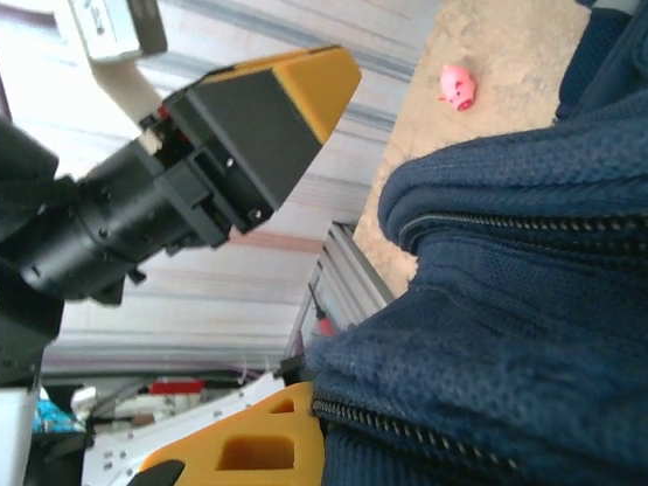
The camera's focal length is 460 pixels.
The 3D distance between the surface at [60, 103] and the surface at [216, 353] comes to 19.0 inches.
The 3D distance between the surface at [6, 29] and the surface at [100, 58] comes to 16.7 inches.
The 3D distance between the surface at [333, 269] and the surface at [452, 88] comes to 13.9 inches.
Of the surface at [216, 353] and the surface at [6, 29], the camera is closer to the surface at [6, 29].
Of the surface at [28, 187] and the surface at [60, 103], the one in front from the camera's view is the surface at [28, 187].
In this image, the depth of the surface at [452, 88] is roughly 18.3 inches.
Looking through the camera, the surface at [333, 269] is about 28.7 inches away.
